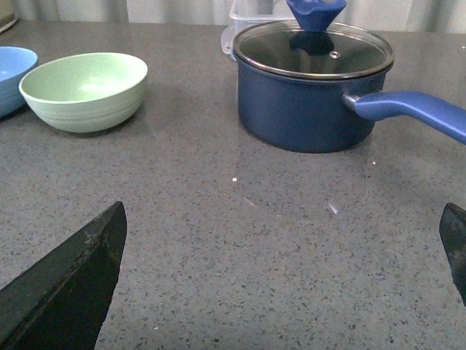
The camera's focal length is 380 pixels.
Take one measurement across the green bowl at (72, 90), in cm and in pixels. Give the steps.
True size ≈ 12.6 cm
Opposite edges: (21, 92), (145, 92)
Size in pixels = 145 - 21 = 124 px
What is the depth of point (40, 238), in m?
0.291
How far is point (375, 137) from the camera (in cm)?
41.6
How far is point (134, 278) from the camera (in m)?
0.261
